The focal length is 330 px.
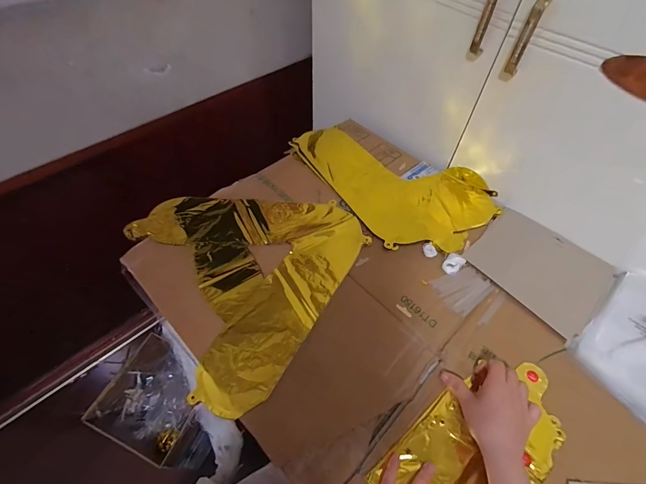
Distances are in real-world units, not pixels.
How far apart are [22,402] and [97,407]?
590 millimetres

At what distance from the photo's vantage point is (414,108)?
0.684 m

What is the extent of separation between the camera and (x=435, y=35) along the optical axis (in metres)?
0.592

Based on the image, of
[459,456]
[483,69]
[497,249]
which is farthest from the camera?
[497,249]

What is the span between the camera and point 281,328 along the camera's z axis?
0.484m

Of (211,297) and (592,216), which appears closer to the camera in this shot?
(211,297)

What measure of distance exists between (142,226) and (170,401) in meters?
0.527

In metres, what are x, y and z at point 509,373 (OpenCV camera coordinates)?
(0.245, 0.172, 0.429)

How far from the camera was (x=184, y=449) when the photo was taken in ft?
2.857

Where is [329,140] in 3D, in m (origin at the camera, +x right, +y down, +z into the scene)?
(0.014, -0.232, 0.747)

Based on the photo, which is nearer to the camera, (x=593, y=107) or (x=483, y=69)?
(x=593, y=107)

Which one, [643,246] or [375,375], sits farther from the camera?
[643,246]

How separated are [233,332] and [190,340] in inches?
9.80

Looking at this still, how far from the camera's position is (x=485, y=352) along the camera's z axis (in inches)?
18.77

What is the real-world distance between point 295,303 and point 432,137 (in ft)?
1.487

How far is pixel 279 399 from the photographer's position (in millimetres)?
432

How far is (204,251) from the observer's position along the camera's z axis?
1.841ft

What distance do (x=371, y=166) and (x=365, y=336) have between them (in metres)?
0.370

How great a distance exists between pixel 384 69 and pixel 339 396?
0.651 metres

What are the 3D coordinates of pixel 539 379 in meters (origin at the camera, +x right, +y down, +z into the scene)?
(0.301, 0.191, 0.454)

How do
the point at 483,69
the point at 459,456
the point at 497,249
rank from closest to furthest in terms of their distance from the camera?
the point at 459,456 < the point at 483,69 < the point at 497,249

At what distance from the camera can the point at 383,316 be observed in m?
0.503

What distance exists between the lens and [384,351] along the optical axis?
47.4cm
